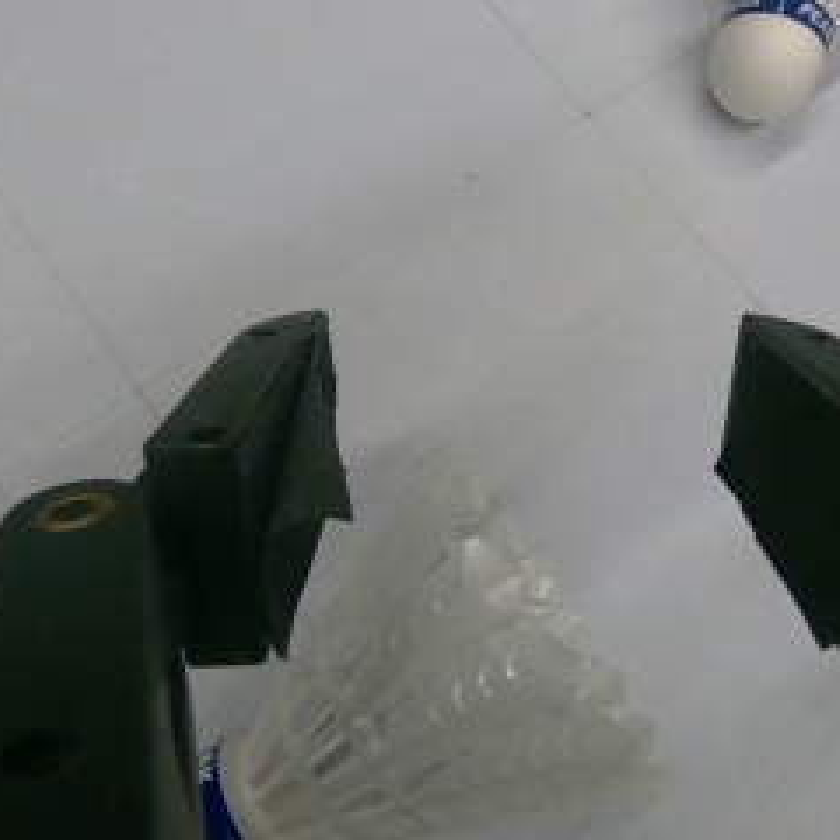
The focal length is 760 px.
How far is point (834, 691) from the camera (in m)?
0.15
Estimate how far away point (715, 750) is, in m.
0.15
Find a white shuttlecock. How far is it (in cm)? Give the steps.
Position in the image: (775, 36)
Endpoints: (712, 61), (824, 61)
Apparent span = 824 - 712 = 112 px
Physical span ≈ 2.6 cm
Distance from the camera = focal length × physical span / apparent span = 760 × 2.6 / 112 = 17.6 cm
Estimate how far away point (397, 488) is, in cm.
15.3
